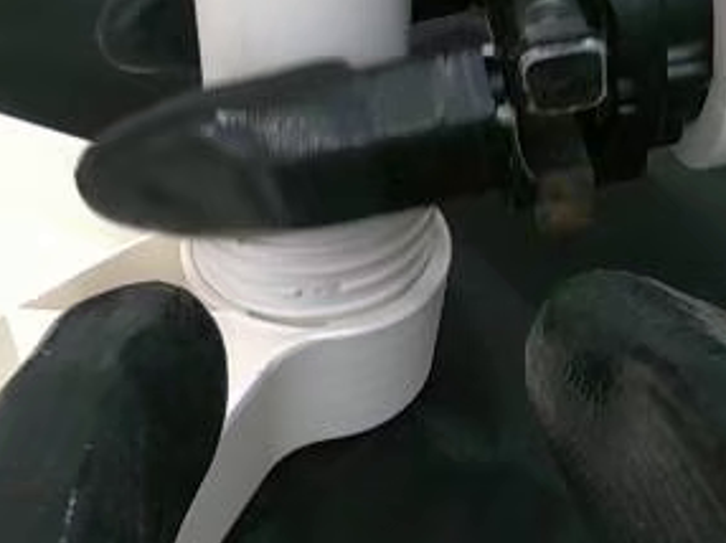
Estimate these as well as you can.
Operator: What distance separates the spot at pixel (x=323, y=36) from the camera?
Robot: Roughly 0.162 m.
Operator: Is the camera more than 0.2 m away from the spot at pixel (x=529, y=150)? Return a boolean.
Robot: false
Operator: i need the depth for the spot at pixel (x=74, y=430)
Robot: Looks like 0.069 m.
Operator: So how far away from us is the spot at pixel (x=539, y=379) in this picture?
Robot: It's roughly 0.098 m from the lens.
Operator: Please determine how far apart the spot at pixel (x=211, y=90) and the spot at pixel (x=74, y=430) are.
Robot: About 0.103 m.
